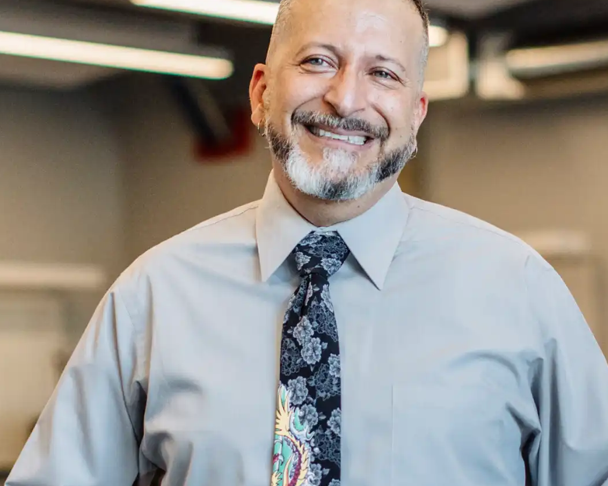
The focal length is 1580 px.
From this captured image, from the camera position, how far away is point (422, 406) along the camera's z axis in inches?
74.1

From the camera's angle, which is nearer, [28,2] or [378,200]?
[378,200]

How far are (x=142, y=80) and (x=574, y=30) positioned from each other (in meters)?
4.22

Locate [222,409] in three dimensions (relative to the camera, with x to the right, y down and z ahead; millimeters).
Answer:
(-97, 200, 1921)

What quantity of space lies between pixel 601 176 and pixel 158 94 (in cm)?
394

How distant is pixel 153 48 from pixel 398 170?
8.36 meters

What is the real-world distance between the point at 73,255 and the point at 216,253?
10940mm

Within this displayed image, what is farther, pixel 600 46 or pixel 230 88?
pixel 230 88

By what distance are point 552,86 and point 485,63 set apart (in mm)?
503

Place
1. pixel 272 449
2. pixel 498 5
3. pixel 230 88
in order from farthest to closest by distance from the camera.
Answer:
pixel 230 88 → pixel 498 5 → pixel 272 449

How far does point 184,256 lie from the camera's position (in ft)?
6.67

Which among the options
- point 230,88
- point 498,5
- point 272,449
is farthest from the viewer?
point 230,88

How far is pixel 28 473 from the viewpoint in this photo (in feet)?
6.55

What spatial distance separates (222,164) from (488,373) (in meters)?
10.4

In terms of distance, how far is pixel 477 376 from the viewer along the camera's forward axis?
1.91 meters

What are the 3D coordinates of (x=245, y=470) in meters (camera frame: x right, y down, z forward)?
(-0.07, 0.27, 1.89)

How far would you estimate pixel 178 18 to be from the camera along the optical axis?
36.4 feet

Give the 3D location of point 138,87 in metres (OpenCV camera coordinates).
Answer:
(-1.35, -1.27, 12.94)

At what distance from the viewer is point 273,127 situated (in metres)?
1.98

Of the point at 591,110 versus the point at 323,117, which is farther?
the point at 591,110

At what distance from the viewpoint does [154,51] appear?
10253mm

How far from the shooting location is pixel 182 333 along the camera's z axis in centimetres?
197

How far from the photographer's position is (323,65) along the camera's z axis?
1934mm
